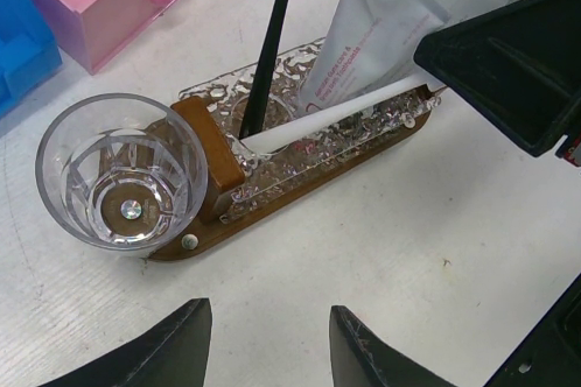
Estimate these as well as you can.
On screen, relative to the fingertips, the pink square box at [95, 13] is higher.
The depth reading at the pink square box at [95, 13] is 0.293 meters.
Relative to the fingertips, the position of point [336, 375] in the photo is lower.
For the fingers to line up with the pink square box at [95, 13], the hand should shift 0.120 meters to the left.
